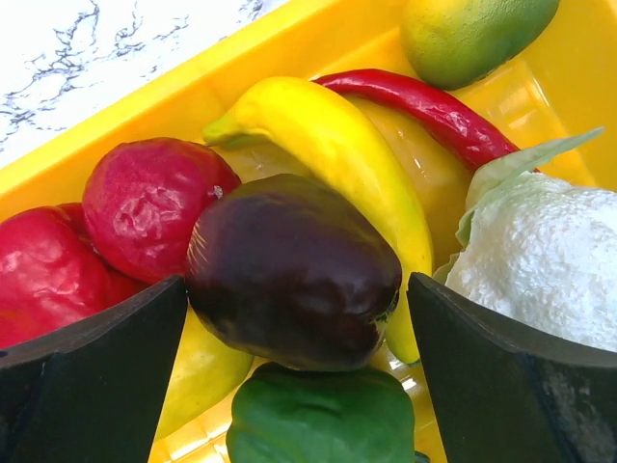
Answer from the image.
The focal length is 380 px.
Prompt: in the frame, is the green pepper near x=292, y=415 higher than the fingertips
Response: Nope.

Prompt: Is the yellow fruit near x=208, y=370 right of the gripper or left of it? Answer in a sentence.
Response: To center on the yellow fruit near x=208, y=370, the arm must translate left.

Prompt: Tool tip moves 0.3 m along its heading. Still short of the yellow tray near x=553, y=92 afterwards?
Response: Nope

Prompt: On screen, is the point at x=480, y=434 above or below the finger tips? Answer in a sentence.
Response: In the picture, the point at x=480, y=434 is below the finger tips.

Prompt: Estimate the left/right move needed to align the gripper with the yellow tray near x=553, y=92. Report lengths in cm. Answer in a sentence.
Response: The TCP must translate sideways to align with the yellow tray near x=553, y=92, by 14.9 cm to the right.

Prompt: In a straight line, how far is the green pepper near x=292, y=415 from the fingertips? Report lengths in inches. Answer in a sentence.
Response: The straight-line distance between the gripper tips and the green pepper near x=292, y=415 is 2.6 in.

